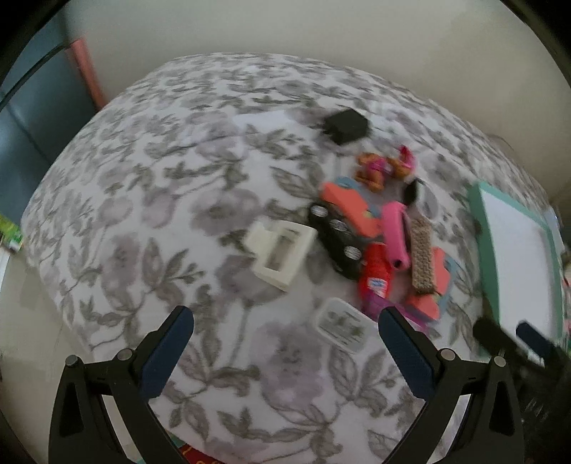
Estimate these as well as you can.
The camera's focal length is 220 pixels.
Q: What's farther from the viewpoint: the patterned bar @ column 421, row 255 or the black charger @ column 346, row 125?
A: black charger
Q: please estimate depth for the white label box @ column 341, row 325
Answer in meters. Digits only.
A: 0.134
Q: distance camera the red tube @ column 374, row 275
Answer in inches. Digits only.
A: 6.8
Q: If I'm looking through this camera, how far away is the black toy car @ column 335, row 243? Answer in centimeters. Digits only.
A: 17.3
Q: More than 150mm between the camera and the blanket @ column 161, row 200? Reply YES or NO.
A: YES
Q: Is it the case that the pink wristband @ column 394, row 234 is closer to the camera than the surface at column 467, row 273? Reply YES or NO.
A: YES
